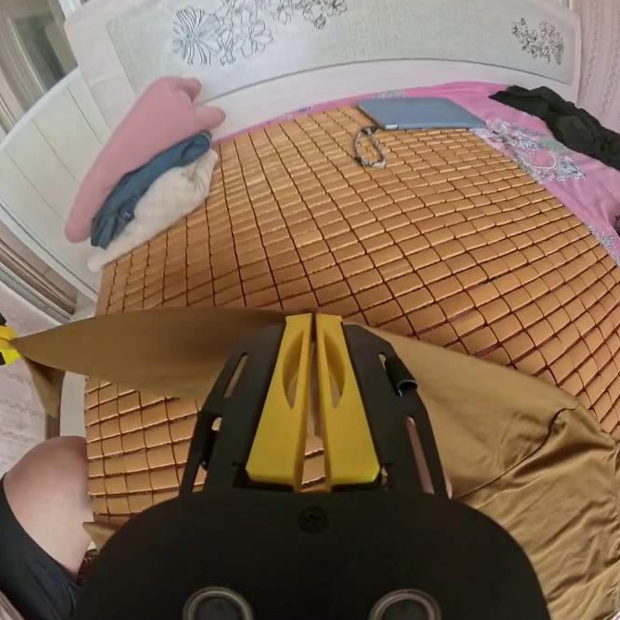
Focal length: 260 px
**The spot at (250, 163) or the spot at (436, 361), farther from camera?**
The spot at (250, 163)

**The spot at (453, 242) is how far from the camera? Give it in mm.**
292 millimeters

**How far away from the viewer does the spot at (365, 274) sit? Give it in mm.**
289 millimeters

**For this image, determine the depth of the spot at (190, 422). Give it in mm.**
236 millimeters

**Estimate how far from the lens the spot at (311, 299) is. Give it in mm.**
284 millimeters

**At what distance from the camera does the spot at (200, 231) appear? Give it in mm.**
382 millimeters

